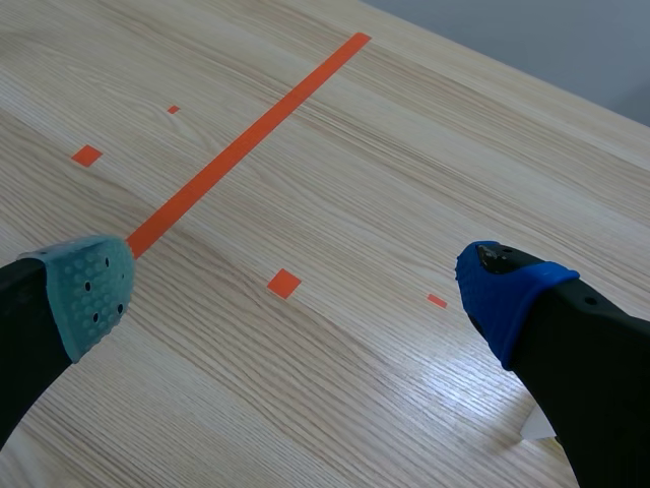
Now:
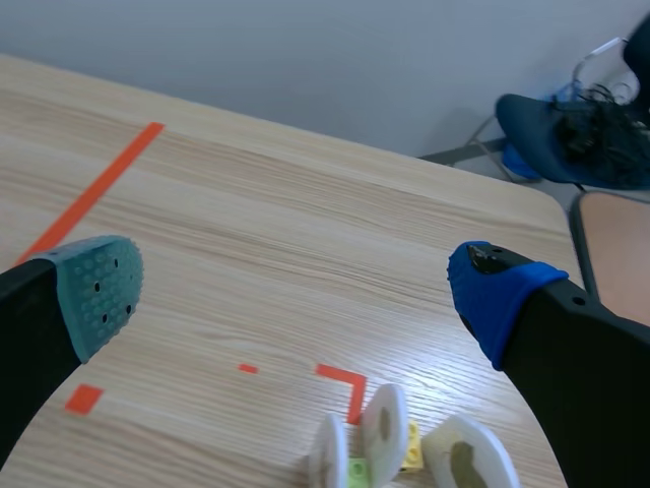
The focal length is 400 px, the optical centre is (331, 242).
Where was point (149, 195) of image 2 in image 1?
[352, 106]
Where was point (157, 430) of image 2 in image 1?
[346, 332]
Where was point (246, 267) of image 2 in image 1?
[442, 200]
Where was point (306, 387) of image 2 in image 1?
hidden
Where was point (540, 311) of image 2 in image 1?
on the gripper
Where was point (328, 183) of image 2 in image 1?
[536, 132]
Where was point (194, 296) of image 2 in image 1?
[389, 215]
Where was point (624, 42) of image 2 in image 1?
out of view
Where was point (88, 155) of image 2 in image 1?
[298, 54]
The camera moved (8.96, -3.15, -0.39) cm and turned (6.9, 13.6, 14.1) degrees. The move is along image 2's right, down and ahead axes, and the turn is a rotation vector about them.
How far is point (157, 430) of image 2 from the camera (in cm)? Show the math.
Match in image 1: (346, 332)
Lens distortion: small
Without the rotation = (346, 332) rotated by (-6.9, -13.6, -14.1) degrees = (279, 391)
Parallax in x = 279 - 157 = 122 px
Pixels from centre = 279 - 331 = -52 px
Depth = (focal length × move right - pixels from centre × move ahead) / parallax = (400 × 8.96 - (-52) × (-0.39)) / 122 = (3584 - 20.28) / 122 = 3563.72 / 122 = 29.2 cm
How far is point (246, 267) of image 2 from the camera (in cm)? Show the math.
Match in image 1: (442, 200)
Lens distortion: small
Without the rotation = (442, 200) rotated by (-6.9, -13.6, -14.1) degrees = (338, 235)
Parallax in x = 338 - 246 = 92 px
Pixels from centre = 338 - 331 = 7 px
Depth = (focal length × move right - pixels from centre × move ahead) / parallax = (400 × 8.96 - 7 × (-0.39)) / 92 = (3584 - (-2.73)) / 92 = 3586.73 / 92 = 39.0 cm
